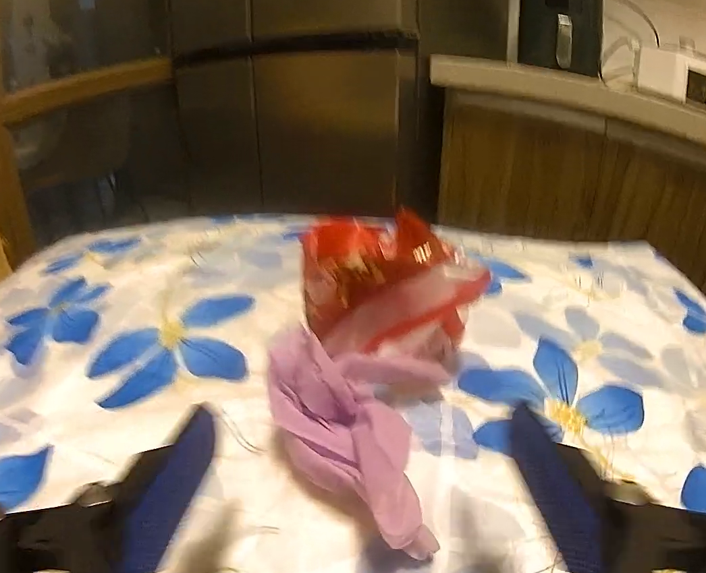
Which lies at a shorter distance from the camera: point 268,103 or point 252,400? point 252,400
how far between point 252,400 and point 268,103 0.796m
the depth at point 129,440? 0.162m
